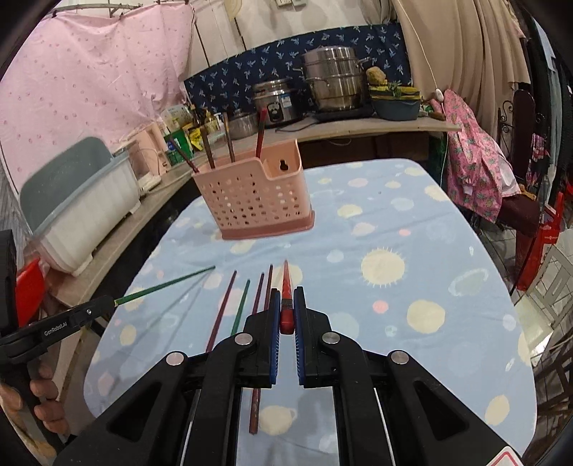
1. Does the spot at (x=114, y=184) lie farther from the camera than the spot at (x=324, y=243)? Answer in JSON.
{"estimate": true}
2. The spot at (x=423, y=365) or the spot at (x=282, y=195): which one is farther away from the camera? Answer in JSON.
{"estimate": "spot at (x=282, y=195)"}
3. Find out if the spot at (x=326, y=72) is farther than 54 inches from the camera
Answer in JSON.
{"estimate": false}
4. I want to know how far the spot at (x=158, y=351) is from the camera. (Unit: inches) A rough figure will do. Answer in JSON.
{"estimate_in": 10}
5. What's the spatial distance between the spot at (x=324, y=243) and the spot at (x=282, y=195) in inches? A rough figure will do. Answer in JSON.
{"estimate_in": 4}
